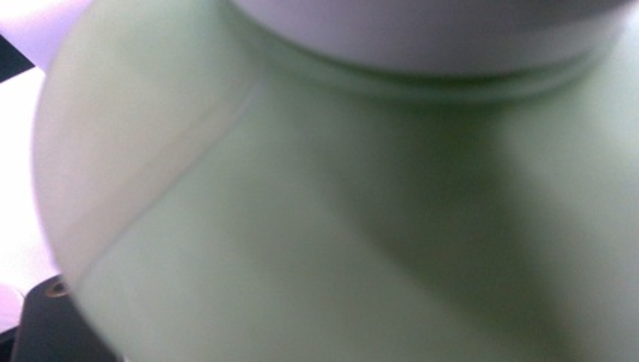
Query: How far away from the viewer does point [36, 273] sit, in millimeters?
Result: It's 231mm away.
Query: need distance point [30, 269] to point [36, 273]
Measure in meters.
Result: Straight line: 0.006m.
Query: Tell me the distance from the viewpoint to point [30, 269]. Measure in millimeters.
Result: It's 233mm away.
